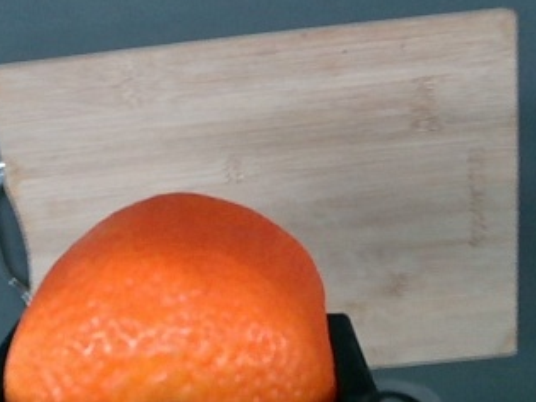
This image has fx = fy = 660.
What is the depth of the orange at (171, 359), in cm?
12.3
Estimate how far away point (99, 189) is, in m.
0.43
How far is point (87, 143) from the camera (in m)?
0.42
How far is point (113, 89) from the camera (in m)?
0.41
